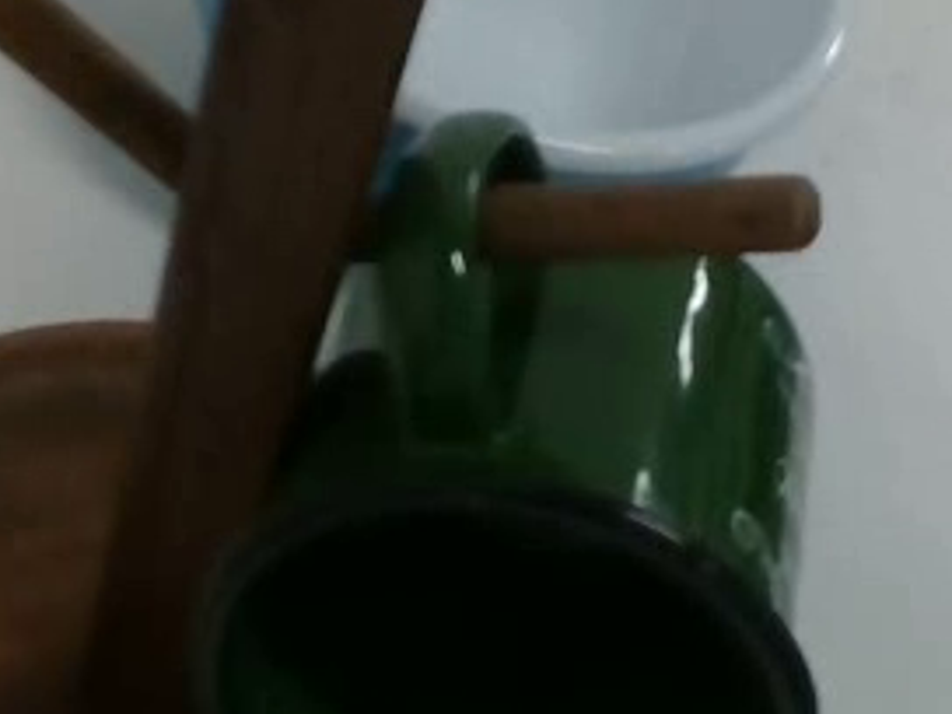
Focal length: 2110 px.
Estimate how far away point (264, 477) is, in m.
0.318
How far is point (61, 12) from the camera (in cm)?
26.6
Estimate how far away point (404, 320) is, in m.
0.285
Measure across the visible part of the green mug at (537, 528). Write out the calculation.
True size ≈ 7.8 cm
Edge pixels: (298, 421), (796, 645)
Apparent size = √((796 - 298)² + (645 - 421)²) = 546 px
